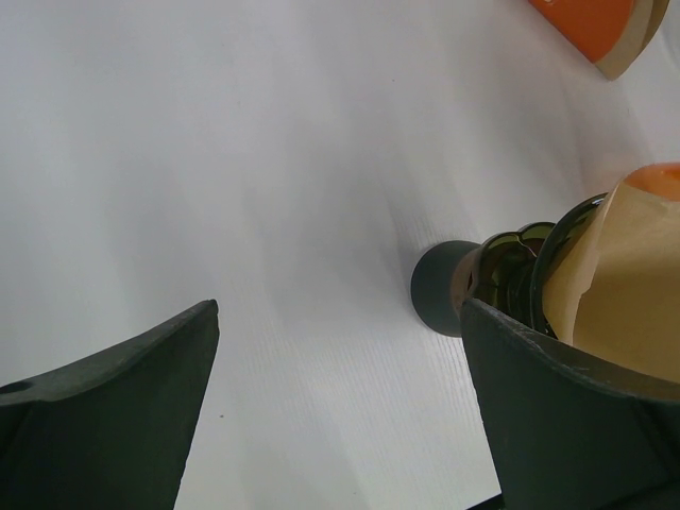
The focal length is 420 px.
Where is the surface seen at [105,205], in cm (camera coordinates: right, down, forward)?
(-20.2, -4.5, 35.0)

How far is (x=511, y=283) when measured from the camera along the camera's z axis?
0.785 feet

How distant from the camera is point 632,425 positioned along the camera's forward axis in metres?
0.061

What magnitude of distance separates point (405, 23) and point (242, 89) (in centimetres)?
17.2

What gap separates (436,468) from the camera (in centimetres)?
38.2

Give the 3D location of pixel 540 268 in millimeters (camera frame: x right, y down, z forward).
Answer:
(93, 5, 195)

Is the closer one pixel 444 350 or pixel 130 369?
pixel 130 369

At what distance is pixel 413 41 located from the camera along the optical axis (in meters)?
0.402

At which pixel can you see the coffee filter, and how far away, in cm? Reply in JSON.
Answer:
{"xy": [628, 288], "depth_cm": 20.9}

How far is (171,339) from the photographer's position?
108 mm

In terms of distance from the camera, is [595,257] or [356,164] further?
[356,164]

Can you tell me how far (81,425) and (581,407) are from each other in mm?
88

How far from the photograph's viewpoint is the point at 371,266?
0.383 metres

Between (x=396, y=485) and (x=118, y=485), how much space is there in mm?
347

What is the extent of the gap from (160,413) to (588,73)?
0.502 metres

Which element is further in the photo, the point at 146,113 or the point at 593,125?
the point at 593,125

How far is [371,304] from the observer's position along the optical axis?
1.250 feet

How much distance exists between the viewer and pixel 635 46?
392mm
